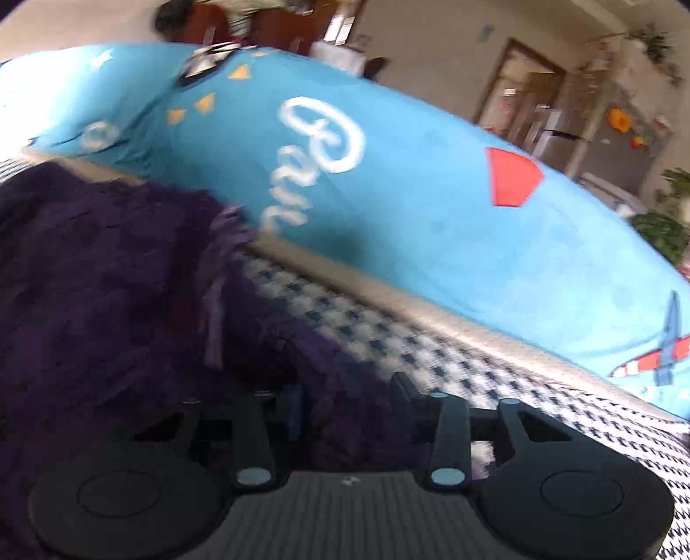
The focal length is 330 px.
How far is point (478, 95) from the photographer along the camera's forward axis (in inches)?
126.41

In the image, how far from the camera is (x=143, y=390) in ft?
0.458

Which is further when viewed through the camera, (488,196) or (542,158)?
(542,158)

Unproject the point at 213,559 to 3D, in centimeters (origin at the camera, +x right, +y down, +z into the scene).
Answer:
(-2.0, 4.1, 3.3)

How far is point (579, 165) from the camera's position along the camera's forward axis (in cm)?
155.0

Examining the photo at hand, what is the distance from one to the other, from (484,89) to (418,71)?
2.621 feet

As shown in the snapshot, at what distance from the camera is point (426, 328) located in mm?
264

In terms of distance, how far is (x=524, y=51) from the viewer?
9.463 feet

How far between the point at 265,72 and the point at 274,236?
0.533 feet

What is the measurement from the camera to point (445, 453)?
0.062 m

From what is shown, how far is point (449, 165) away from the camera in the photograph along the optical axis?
262mm

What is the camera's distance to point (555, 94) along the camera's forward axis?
2926mm

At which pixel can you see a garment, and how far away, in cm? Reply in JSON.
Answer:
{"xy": [103, 304], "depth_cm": 16.6}

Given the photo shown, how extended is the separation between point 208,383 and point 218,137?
23.2 centimetres

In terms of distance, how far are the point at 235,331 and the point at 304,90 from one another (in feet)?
0.721

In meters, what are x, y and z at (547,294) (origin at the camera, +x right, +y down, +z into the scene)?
(0.191, 0.011, 0.271)

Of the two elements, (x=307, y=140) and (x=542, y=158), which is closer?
(x=307, y=140)

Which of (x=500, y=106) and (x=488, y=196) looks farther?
(x=500, y=106)
